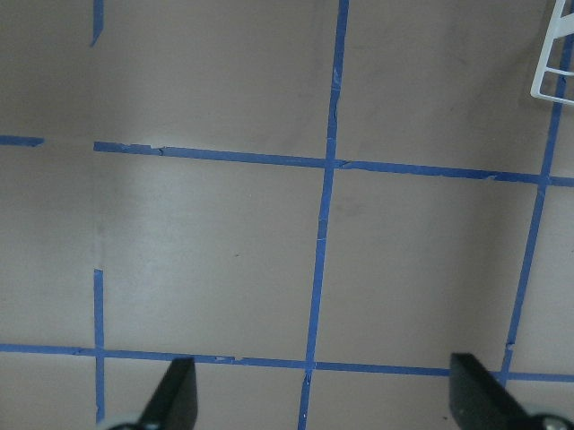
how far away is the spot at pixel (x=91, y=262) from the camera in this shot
approximately 0.465 metres
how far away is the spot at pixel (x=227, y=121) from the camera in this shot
approximately 0.439 metres
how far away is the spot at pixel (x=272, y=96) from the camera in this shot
approximately 0.435 metres
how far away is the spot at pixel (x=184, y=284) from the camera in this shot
approximately 0.473 metres
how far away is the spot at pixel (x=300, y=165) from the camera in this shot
approximately 0.450 metres
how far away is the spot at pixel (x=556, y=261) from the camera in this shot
approximately 0.479 metres
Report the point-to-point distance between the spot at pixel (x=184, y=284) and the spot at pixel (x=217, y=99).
approximately 0.208 metres
